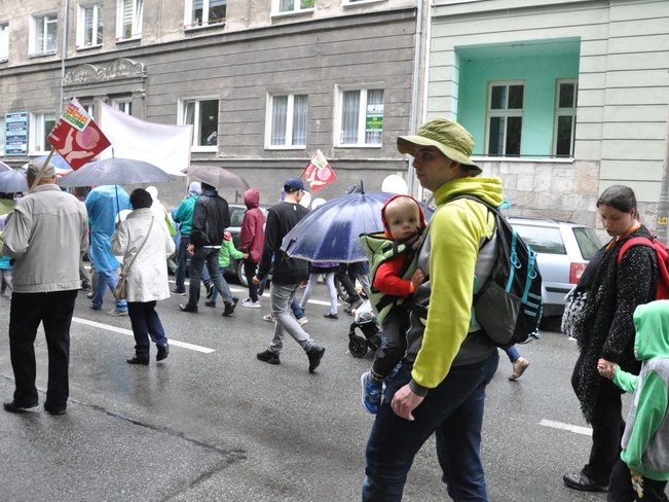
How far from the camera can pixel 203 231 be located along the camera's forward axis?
376 inches

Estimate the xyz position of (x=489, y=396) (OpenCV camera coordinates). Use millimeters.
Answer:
(1382, 1294, 5932)

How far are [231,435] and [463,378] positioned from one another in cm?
257

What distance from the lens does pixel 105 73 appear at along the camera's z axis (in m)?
23.4

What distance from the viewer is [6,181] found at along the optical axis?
37.4ft

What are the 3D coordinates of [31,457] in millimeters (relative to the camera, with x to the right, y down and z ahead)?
(-1888, 1283, 4199)

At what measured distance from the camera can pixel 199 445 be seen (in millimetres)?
4453

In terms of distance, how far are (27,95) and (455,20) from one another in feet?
59.1

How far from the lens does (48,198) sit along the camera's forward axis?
5030mm

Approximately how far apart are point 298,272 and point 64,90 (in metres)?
21.3

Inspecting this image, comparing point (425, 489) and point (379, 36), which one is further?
point (379, 36)

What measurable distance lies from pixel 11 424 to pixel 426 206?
3.39m

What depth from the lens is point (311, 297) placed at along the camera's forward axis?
11.6m

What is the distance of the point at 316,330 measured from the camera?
8.71 m

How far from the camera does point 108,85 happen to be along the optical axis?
23.4m

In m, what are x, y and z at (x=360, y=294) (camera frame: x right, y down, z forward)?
(0.38, 0.64, 9.76)

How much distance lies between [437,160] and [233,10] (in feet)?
62.0

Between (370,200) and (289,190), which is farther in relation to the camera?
(289,190)

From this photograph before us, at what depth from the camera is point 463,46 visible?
53.2ft

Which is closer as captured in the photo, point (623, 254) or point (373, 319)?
point (623, 254)

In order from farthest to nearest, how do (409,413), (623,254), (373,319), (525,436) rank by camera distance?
(373,319)
(525,436)
(623,254)
(409,413)

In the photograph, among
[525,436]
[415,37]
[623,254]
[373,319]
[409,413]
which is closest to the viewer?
[409,413]

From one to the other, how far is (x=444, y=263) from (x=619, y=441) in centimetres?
235
